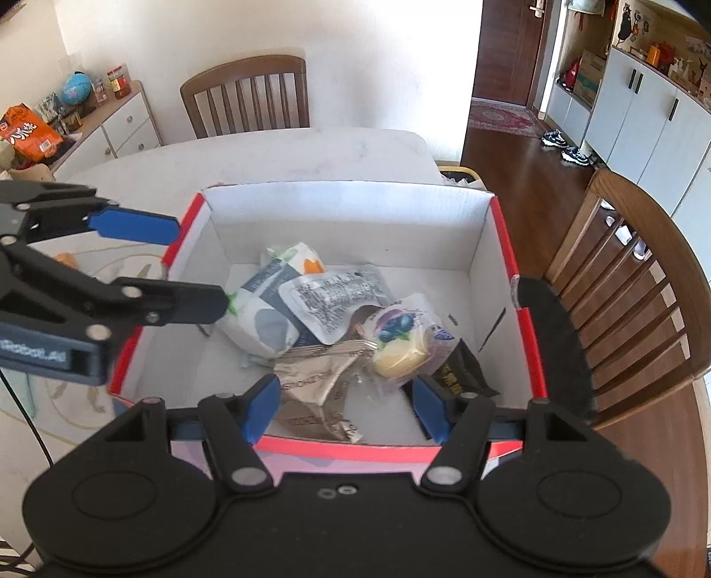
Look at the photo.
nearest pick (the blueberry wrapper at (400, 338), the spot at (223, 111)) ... The blueberry wrapper at (400, 338)
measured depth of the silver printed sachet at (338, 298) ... 29.3 centimetres
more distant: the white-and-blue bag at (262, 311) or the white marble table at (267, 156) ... The white marble table
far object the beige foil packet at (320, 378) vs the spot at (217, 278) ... The spot at (217, 278)
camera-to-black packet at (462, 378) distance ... 23.3 centimetres
